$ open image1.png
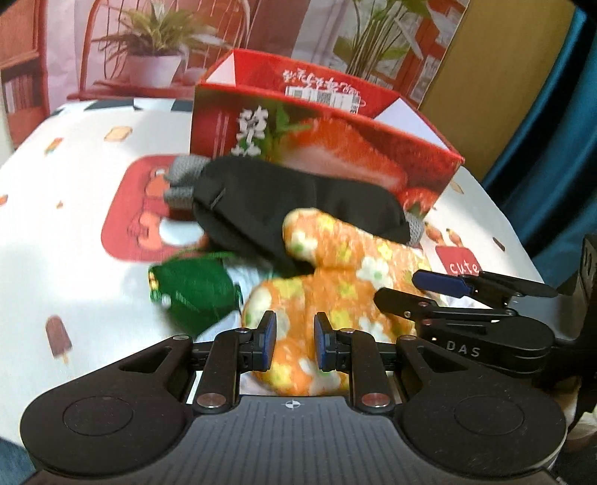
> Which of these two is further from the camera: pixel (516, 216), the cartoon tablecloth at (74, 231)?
pixel (516, 216)
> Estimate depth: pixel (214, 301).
17.9 cm
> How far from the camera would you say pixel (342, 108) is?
44.1 cm
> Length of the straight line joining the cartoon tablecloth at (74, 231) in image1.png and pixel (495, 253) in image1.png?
62.3 cm
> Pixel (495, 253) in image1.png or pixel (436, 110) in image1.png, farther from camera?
pixel (436, 110) in image1.png
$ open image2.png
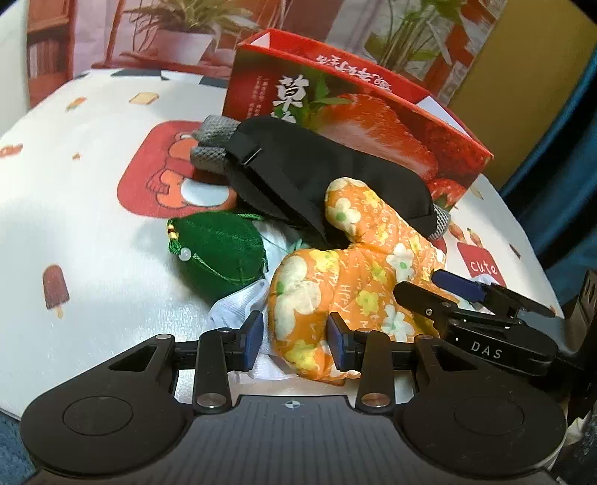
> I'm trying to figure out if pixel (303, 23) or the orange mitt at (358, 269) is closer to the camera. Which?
the orange mitt at (358, 269)
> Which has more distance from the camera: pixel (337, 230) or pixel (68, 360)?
pixel (337, 230)
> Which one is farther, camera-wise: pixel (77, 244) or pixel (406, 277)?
pixel (406, 277)
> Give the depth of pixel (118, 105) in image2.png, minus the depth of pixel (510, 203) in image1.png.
-28.5 cm
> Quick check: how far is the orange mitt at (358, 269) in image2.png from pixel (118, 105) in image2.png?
39.0 cm
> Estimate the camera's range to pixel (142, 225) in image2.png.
20.5 cm
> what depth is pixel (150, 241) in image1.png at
24.5 cm
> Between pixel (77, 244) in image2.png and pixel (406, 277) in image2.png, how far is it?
27.6 cm
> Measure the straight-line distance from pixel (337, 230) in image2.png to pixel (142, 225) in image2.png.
15.9 cm
